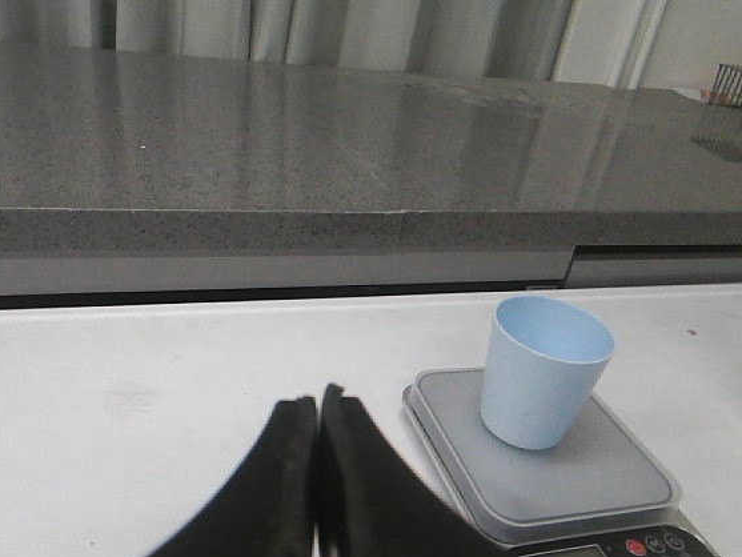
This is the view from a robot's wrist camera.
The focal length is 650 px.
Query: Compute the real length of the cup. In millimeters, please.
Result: 102
